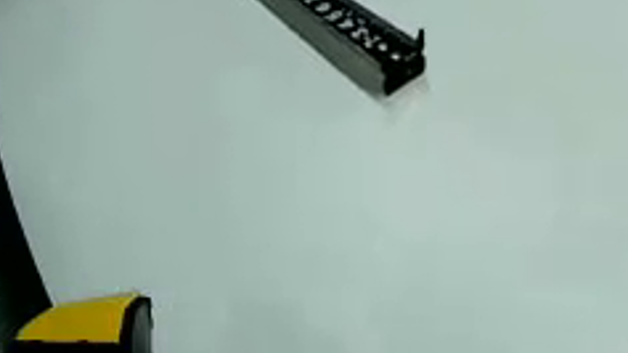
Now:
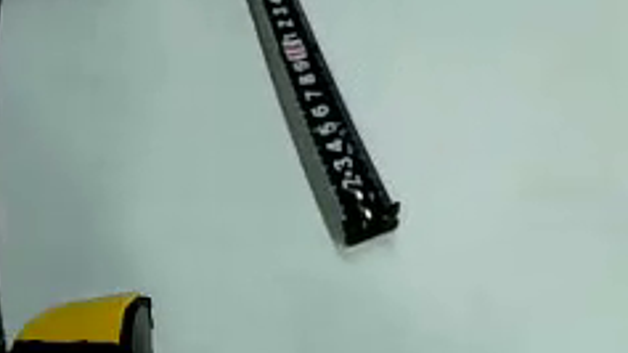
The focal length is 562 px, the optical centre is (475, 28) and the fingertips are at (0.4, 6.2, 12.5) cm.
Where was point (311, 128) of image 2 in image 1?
[323, 22]
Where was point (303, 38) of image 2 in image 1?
out of view
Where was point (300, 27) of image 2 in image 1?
out of view
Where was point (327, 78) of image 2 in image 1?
out of view
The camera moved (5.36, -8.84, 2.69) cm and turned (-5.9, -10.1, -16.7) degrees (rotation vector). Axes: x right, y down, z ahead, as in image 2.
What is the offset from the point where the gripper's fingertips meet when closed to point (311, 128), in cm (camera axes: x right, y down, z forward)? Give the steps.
In image 1: (323, 22)
Lens distortion: small
Corrected for the turn = (323, 22) rotated by (5.9, 10.1, 16.7) degrees = (439, -63)
Parallax in y = -63 − 128 = -191 px
Pixels from centre = -63 − 28 = -91 px
Depth = (focal length × move down − pixels from centre × move ahead) / parallax = (562 × (-8.84) − (-91) × 2.69) / (-191) = (-4968.08 − (-244.79)) / (-191) = -4723.29 / (-191) = 24.7 cm
Right of the camera ≈ -7.5 cm
Down from the camera ≈ 4.6 cm
From the fingertips = (right, down, depth) − fingertips = (-7.5, 4.6, 24.7) − (0.4, 6.2, 12.5) = (-7.9, -1.6, 12.2) cm
Between the fingers? no
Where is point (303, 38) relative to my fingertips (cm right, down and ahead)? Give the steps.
In image 1: out of view, so can't triangulate
Depth by eye ≈ 27.4 cm
Right of the camera ≈ -8.7 cm
Down from the camera ≈ 0.5 cm
From the fingertips = (right, down, depth) − fingertips = (-8.7, 0.5, 27.4) − (0.4, 6.2, 12.5) = (-9.1, -5.7, 14.9) cm
Between the fingers? no
